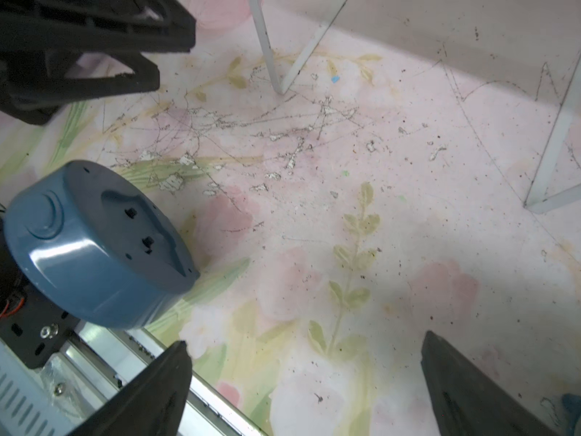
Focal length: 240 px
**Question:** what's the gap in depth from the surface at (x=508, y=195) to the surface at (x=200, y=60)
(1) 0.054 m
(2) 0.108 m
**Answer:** (2)

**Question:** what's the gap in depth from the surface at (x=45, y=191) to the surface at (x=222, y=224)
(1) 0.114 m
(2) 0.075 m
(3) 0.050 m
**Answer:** (1)

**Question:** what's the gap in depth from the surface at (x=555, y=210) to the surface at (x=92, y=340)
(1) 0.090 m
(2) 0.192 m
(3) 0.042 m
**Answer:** (3)

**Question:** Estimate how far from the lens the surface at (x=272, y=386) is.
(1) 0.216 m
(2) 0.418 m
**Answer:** (1)

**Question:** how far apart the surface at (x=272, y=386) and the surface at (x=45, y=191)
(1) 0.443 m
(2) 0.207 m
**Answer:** (2)

